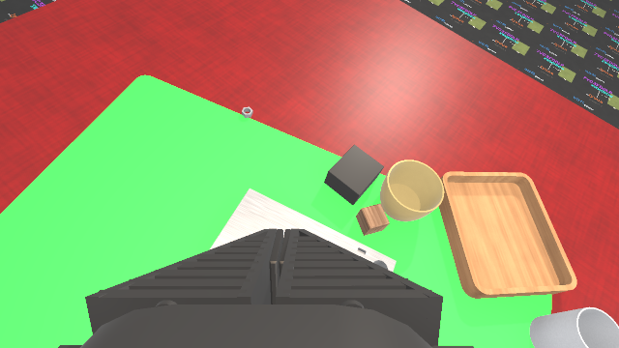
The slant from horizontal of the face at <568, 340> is 90 degrees.
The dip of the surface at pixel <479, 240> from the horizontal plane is 0 degrees.
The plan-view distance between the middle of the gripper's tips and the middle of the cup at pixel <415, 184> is 22 centimeters.
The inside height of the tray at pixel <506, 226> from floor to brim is 2 centimeters.
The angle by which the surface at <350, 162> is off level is 0 degrees.
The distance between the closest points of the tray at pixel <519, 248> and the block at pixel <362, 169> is 8 centimeters.
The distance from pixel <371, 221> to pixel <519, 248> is 19 centimeters.
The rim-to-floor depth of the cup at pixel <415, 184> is 4 centimeters.
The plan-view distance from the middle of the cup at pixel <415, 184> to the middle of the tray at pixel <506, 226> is 12 centimeters.
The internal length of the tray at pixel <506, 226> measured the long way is 14 centimeters.
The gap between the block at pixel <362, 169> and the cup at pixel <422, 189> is 1 centimeter.
